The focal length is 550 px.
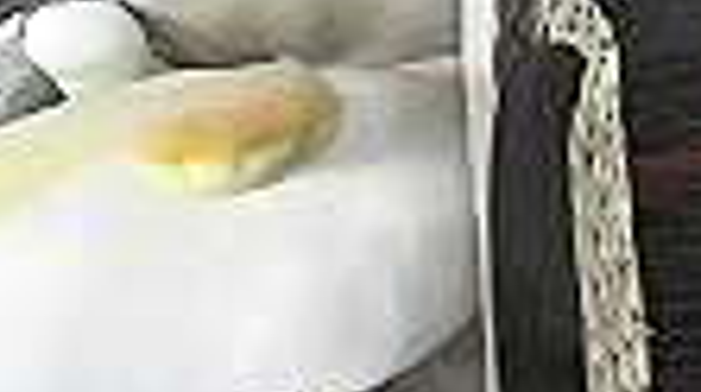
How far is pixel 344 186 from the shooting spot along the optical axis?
18.0cm

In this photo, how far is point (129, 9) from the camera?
0.251 meters

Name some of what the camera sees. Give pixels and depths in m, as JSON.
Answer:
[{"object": "dark strap", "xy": [527, 224], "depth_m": 0.103}]

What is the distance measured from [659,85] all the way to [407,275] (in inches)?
7.33

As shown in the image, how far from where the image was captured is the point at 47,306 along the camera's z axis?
152mm

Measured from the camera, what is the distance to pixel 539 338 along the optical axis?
0.100 m

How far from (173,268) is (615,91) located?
8.82 inches

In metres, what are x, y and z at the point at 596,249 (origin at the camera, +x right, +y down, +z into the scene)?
(0.095, 0.021, 0.208)

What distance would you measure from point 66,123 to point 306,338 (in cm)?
10.2

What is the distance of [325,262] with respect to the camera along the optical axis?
17.6cm

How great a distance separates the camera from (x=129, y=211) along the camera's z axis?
0.159 m

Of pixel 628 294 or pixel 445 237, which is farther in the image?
pixel 628 294

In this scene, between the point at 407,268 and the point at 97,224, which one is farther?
the point at 407,268

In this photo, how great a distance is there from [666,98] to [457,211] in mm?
154

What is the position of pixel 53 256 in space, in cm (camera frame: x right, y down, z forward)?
(-7.8, 1.6, 15.4)

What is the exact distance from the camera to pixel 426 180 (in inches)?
7.70

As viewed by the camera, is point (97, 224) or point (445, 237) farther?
point (445, 237)

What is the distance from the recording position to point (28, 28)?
22.7cm
